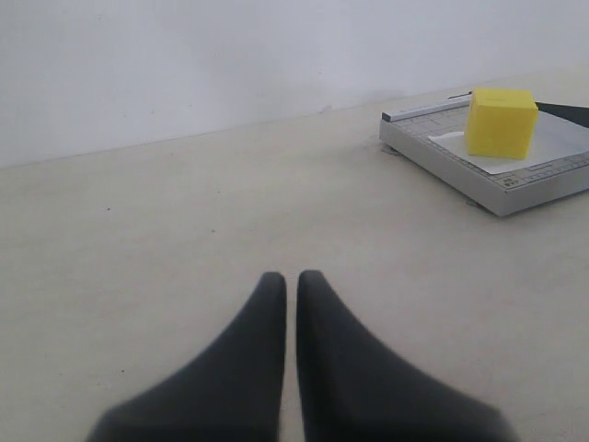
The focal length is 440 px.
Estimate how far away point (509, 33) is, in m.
0.807
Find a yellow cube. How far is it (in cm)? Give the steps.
Pixel: (503, 114)
Edges: (498, 156), (504, 89)
Apparent size = √((504 - 498)² + (156 - 89)²) = 67 px
Real size ≈ 7.9 cm
Depth = focal length · real size / apparent size = 440 · 7.9 / 67 = 51.9 cm
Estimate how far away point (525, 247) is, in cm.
43.0
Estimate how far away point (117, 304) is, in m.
0.375
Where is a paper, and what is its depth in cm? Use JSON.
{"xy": [559, 138], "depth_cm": 54.3}
